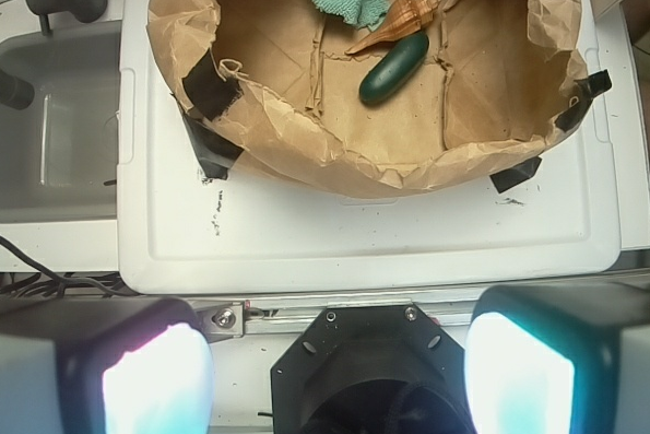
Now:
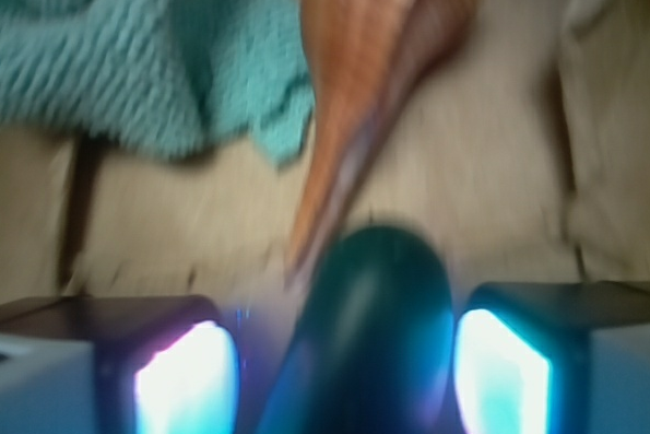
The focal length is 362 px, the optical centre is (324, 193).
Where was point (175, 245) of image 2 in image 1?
[346, 48]
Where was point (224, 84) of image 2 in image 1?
[364, 11]
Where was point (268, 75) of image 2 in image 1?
[375, 11]
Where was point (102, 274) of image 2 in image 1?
[325, 53]
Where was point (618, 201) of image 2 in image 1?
[450, 54]
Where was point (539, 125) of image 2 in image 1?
[435, 34]
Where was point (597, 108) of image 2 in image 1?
[449, 33]
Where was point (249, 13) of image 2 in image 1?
out of view
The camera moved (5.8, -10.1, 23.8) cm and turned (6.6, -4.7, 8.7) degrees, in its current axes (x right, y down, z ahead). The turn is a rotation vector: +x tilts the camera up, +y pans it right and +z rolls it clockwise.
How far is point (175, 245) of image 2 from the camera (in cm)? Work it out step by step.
Match in image 1: (346, 48)
Lens distortion: small
Corrected for the turn = (346, 48) rotated by (-6.6, 4.7, -8.7) degrees = (356, 90)
Parallax in x = 356 − 175 = 181 px
Pixels from centre = 356 − 324 = 32 px
Depth = (focal length × move right − pixels from centre × move ahead) ÷ parallax = (362 × 5.8 − 32 × 23.8) ÷ 181 = (2099.6 − 761.6) ÷ 181 = 1338 ÷ 181 = 7.4 cm
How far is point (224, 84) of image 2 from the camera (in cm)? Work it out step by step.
Match in image 1: (364, 11)
Lens distortion: small
Corrected for the turn = (364, 11) rotated by (-6.6, 4.7, -8.7) degrees = (368, 53)
Parallax in x = 368 − 224 = 144 px
Pixels from centre = 368 − 324 = 44 px
Depth = (focal length × move right − pixels from centre × move ahead) ÷ parallax = (362 × 5.8 − 44 × 23.8) ÷ 144 = (2099.6 − 1047.2) ÷ 144 = 1052.4 ÷ 144 = 7.3 cm
